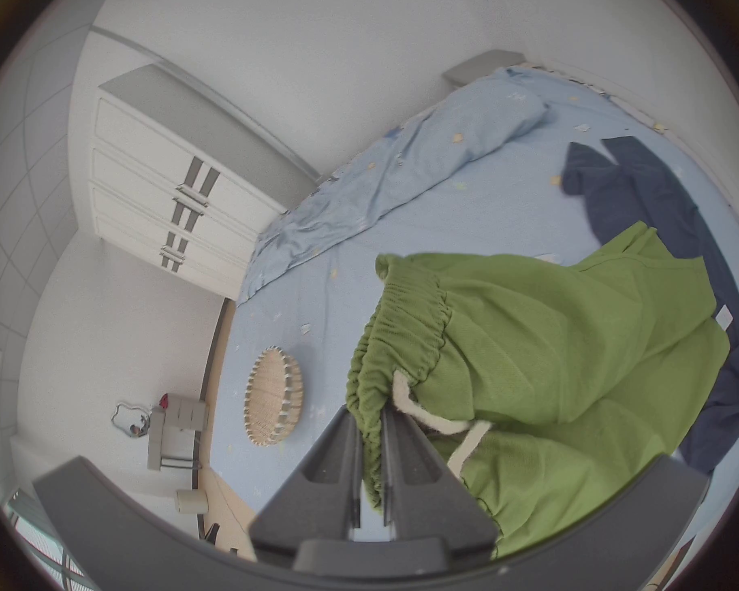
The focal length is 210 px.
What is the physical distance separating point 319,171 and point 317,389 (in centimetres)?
158.9

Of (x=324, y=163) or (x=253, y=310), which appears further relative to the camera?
(x=324, y=163)

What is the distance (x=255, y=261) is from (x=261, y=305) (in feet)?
1.02

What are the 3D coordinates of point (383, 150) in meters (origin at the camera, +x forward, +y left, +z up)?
(0.625, -0.048, 0.491)

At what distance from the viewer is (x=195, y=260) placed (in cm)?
151.6

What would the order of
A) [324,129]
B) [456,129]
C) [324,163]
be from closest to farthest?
1. [456,129]
2. [324,129]
3. [324,163]

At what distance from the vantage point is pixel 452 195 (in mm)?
461

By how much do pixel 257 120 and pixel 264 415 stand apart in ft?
5.60

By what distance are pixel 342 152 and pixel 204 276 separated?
1713mm

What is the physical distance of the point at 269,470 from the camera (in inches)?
18.38

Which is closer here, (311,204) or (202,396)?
(311,204)

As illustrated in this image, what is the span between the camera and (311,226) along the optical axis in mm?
744

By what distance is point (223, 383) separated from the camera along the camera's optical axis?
2.961 ft

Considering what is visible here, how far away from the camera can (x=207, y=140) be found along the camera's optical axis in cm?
81.5

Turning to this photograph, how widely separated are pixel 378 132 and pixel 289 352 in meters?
1.47

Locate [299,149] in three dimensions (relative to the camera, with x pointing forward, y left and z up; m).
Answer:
(1.300, 0.511, 1.072)

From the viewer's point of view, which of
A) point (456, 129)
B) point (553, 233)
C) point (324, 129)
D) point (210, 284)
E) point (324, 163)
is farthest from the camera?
point (210, 284)

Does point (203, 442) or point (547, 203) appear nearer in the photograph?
point (547, 203)

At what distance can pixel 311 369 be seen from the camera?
52.4cm

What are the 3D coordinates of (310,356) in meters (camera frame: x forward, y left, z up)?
(0.548, 0.162, -0.167)

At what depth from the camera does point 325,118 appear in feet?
3.68

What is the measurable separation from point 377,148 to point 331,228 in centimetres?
33.5

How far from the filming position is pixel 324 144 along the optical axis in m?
1.29
